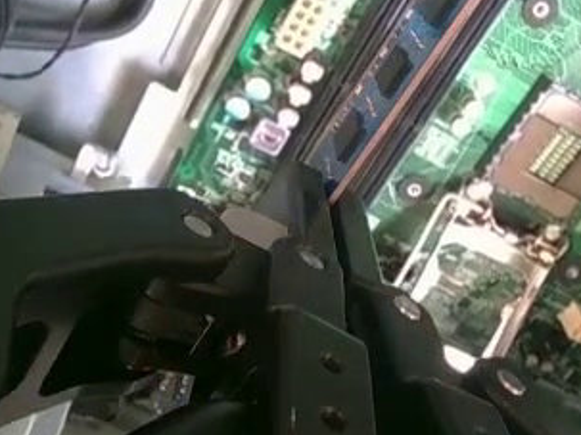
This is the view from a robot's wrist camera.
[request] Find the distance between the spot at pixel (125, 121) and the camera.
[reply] Looks like 28.4 cm.
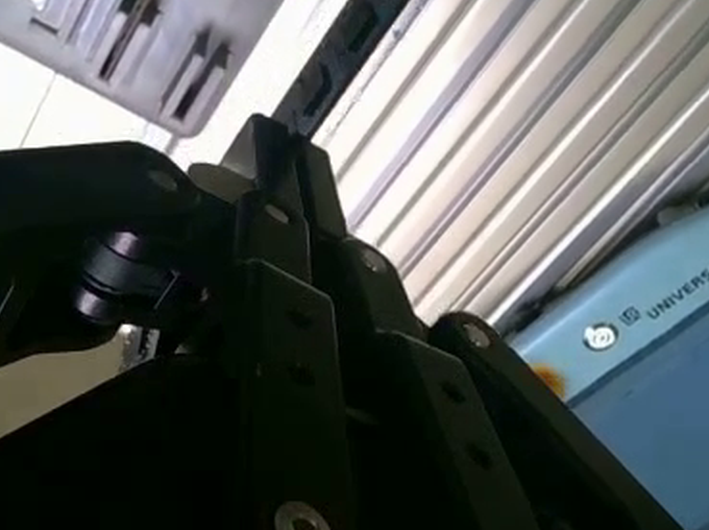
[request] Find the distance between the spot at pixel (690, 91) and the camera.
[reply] Looks like 36.8 cm.
